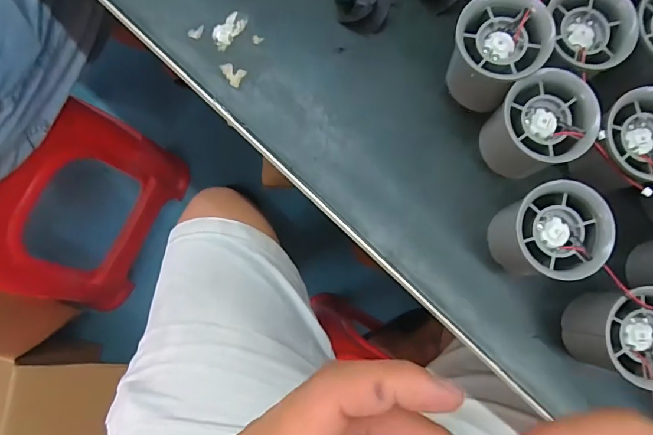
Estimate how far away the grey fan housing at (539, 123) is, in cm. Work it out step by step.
Edge pixels: (480, 129), (600, 129)
True size ≈ 7.7 cm
Size in the image = 600 − 480 = 120 px
Focal length ≈ 430 px
Distance from the camera = focal length × true size ÷ size in the image = 430 × 7.7 ÷ 120 = 27.6 cm
